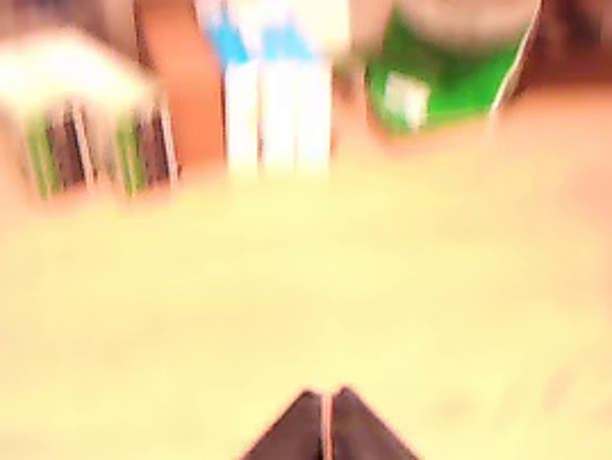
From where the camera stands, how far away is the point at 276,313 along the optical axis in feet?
1.354

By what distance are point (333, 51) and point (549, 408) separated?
323 millimetres

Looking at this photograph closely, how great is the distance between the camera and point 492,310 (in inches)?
15.86

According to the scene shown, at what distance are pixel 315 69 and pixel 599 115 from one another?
0.156 m

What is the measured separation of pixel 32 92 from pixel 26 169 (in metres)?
0.039

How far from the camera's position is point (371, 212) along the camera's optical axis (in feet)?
1.557

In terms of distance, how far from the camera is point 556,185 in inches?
18.95

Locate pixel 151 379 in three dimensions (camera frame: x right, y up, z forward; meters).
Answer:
(-0.058, -0.056, 0.384)

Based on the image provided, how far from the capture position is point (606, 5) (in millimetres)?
630

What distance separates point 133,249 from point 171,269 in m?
0.026

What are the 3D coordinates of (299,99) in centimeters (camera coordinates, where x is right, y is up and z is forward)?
(-0.3, 6.5, 50.9)

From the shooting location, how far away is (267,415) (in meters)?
0.362

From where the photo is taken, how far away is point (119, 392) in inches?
14.93

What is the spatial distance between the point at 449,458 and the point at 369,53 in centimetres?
32.3

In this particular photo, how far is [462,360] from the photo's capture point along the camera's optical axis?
37.9cm

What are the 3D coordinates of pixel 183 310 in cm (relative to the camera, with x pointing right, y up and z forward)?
(-5.0, -3.3, 41.9)

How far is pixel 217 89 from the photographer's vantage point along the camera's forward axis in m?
0.509
